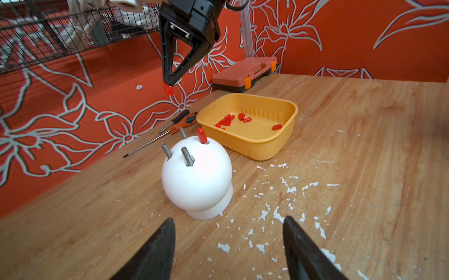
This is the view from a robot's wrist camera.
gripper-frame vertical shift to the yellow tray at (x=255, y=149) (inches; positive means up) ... -3.3
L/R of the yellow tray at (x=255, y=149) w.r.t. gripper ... right
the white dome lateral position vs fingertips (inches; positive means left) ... 1.7
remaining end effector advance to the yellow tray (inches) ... 8.4
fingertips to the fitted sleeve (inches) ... 6.4
